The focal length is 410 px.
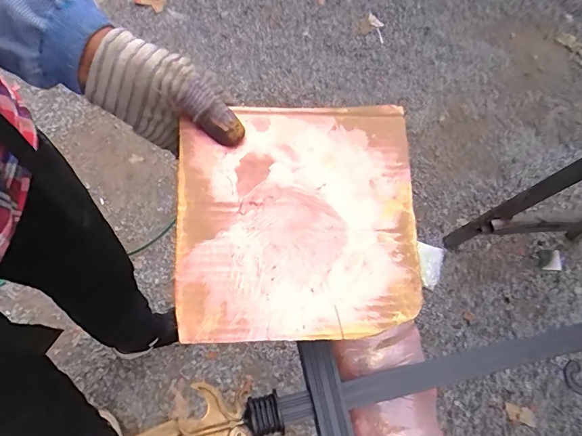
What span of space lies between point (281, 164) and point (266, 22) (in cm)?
137.1

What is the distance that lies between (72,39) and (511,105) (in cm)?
149.8

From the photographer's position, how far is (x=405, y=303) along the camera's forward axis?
12.00 inches

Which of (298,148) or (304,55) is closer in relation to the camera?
(298,148)

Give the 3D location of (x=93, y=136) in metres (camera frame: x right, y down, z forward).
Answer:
(-0.592, -0.244, 1.240)

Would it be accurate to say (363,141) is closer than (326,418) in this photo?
Yes

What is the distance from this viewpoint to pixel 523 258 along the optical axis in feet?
3.76

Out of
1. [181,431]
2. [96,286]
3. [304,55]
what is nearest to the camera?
[181,431]

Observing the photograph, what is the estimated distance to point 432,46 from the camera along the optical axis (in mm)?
1433

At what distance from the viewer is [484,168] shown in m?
1.23

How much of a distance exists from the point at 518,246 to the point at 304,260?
1056 mm

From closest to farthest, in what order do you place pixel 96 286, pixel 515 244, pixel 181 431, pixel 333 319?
pixel 333 319
pixel 181 431
pixel 96 286
pixel 515 244

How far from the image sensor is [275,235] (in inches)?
12.00

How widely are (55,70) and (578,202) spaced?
1432mm

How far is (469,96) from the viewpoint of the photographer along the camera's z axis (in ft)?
4.68

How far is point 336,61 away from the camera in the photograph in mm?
1454

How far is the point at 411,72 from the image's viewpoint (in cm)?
137.8

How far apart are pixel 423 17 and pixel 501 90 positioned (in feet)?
1.31

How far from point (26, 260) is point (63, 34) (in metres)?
0.34

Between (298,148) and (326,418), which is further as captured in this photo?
(326,418)

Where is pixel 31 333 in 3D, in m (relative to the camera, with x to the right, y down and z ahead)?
(-0.256, 0.114, 0.408)

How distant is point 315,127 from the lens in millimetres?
325

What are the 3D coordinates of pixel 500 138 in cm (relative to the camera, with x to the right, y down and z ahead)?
(68.9, -26.2, 136.3)
